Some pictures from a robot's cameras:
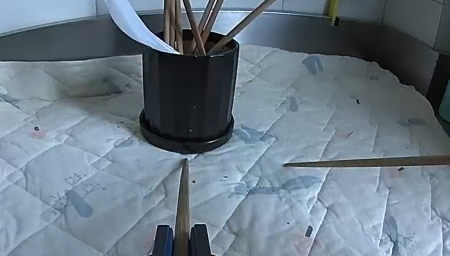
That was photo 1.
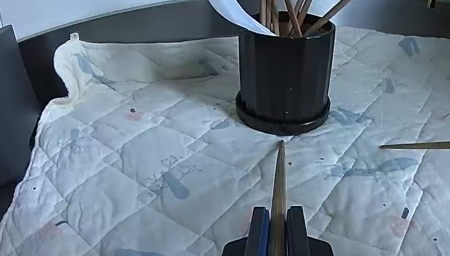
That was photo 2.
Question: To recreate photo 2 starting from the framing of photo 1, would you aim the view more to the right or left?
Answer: left

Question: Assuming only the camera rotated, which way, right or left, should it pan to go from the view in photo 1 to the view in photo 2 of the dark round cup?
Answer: left

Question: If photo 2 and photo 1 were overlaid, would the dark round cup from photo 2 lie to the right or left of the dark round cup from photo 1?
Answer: right

